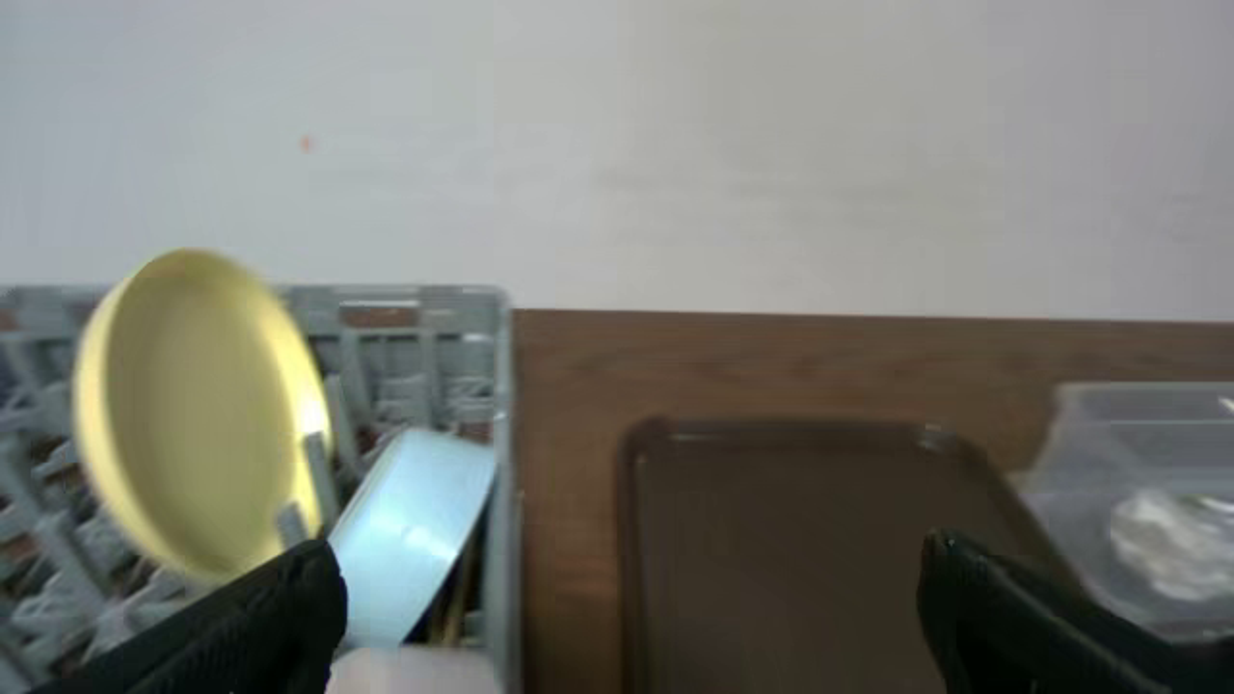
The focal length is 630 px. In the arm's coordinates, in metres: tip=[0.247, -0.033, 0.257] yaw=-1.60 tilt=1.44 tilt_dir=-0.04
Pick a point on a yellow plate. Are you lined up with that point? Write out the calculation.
Yellow plate: at (199, 398)
Where the gripper would land if it went straight down: below the picture
Offset right in the picture: about -0.219 m
Offset up in the picture: about 0.209 m
Picture right, in the arm's axes = (cos(yaw), sin(yaw)) = (cos(-1.60), sin(-1.60)) = (-0.029, -1.000)
Picture up, in the arm's axes = (-sin(yaw), cos(yaw)) = (1.000, -0.029)
Move = offset right * picture right + offset up * picture up = -0.219 * (-0.029, -1.000) + 0.209 * (1.000, -0.029) = (0.215, 0.213) m
Target = tip + move = (0.247, -0.033) + (0.215, 0.213) = (0.462, 0.180) m
Distance to move = sqrt(0.215^2 + 0.213^2) = 0.303 m
Lined up (within 0.02 m)? 0.303 >= 0.02, so no
